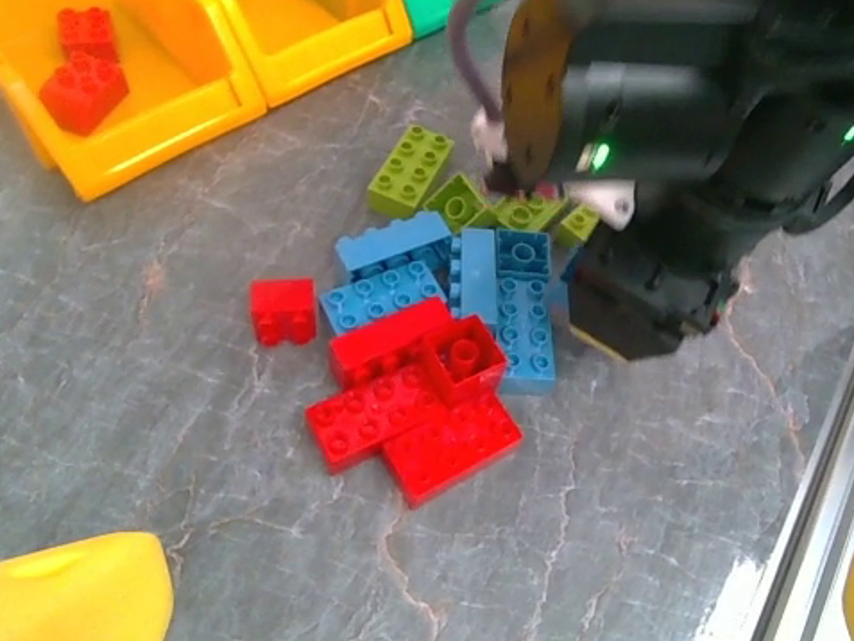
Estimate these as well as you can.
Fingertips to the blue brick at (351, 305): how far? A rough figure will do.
30 cm
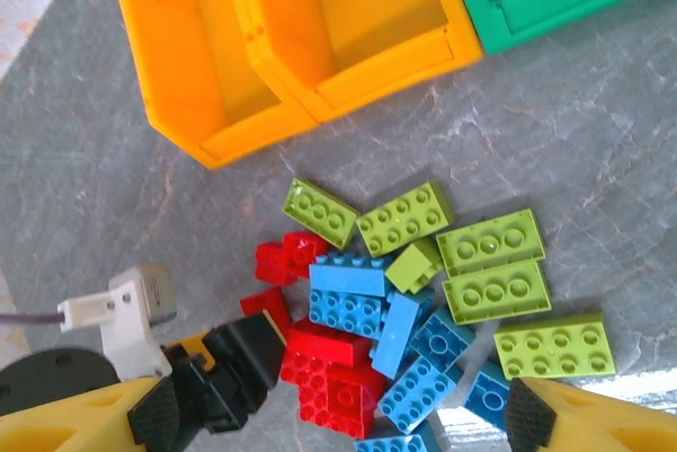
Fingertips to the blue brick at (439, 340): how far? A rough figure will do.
23 cm
